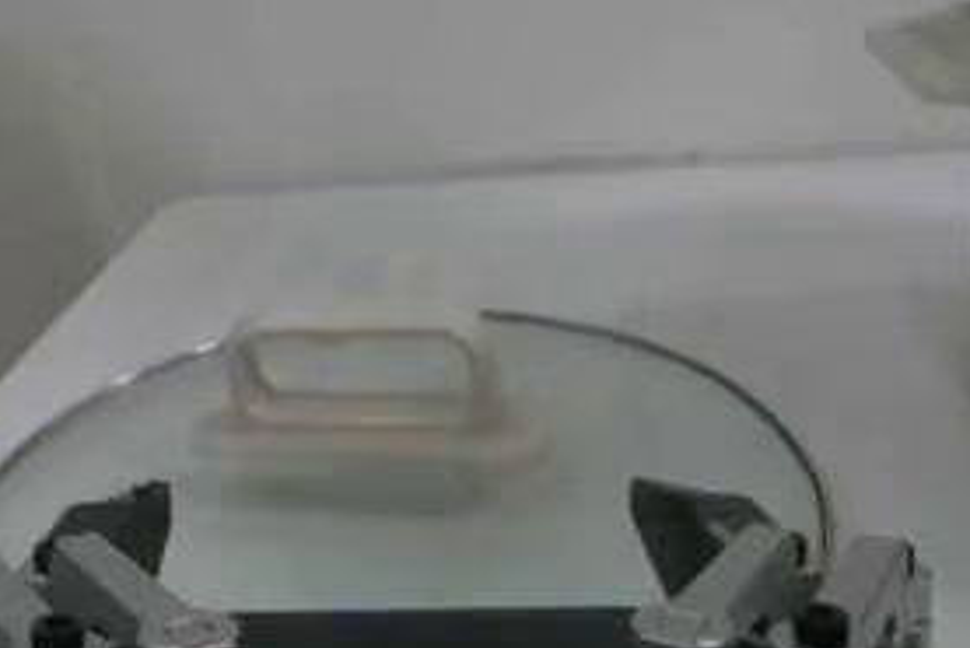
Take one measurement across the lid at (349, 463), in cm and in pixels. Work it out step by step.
Physical size: about 28.7 cm
Edge pixels: (0, 471), (802, 453)
Apparent size = sqrt((802 - 0)^2 + (471 - 453)^2) = 802 px
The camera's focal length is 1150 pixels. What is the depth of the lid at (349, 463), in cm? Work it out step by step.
Distance from the camera = focal length * physical size / apparent size = 1150 * 28.7 / 802 = 41.2 cm
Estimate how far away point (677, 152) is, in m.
0.694
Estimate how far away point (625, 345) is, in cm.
46.9
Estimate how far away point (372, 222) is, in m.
0.659
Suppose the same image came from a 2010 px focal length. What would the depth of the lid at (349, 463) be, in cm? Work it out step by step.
Distance from the camera = focal length * physical size / apparent size = 2010 * 28.7 / 802 = 71.9 cm
